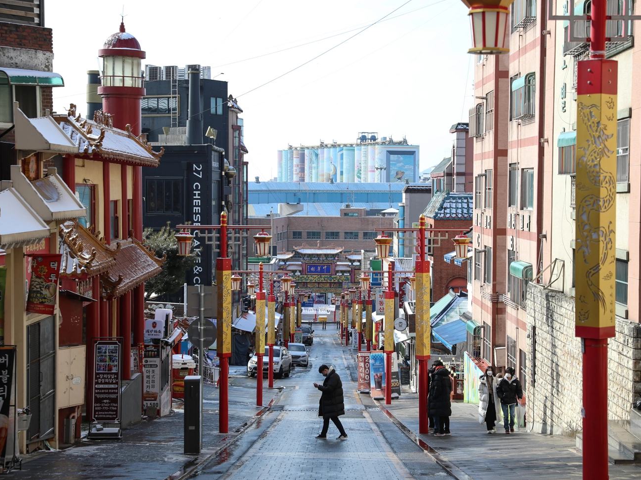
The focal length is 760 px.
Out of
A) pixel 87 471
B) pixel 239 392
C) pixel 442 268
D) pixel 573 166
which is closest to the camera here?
pixel 87 471

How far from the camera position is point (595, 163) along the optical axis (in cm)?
721

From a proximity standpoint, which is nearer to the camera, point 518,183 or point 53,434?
point 53,434

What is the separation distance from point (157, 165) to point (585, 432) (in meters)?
17.6

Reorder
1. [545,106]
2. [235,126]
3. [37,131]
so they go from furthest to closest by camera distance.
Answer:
[235,126] → [545,106] → [37,131]

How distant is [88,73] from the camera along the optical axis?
177 ft

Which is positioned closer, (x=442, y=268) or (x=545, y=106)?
(x=545, y=106)

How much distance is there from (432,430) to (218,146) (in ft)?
167

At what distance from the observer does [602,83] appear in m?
7.17

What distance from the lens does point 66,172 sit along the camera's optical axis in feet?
55.4

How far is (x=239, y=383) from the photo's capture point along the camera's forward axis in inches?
1532

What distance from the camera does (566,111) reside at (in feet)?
63.0

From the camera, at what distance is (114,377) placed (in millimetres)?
15815

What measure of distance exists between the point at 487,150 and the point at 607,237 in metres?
24.7

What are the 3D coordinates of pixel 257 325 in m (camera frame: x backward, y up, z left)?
(-33.19, -3.71, 2.71)

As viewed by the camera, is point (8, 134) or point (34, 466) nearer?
point (34, 466)

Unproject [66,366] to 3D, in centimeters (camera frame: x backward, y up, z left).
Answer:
(-1506, -247, 497)

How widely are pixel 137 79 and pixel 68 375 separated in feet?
47.9

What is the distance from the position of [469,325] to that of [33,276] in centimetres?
2386

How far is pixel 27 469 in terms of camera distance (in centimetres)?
1121

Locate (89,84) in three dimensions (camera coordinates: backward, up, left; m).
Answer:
(-53.99, 10.92, 16.23)

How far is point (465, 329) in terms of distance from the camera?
120ft

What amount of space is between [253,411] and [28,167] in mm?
13635
